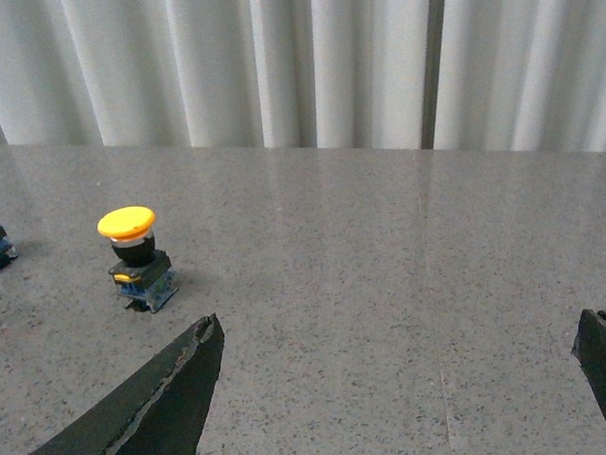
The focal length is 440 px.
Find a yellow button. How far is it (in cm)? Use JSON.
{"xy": [125, 223], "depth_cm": 31.1}
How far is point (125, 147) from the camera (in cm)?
65.6
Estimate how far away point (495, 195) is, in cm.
51.5
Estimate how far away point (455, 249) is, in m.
0.414
